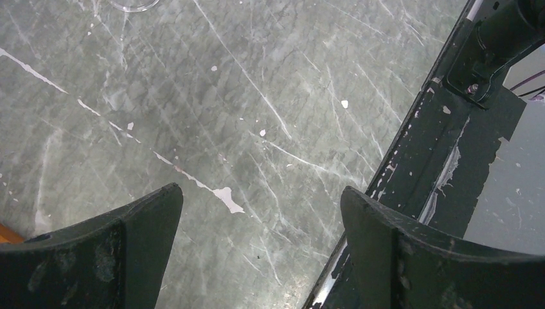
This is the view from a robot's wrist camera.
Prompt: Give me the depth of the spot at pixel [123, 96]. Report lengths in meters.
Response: 0.299 m

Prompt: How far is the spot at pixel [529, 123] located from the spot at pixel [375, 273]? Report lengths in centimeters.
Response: 40.2 cm

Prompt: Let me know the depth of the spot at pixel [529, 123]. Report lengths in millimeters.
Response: 355 mm

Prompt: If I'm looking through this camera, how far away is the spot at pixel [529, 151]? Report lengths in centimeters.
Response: 34.6 cm

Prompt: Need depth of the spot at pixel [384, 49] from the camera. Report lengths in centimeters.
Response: 35.6 cm

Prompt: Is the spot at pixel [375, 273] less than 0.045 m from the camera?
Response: No

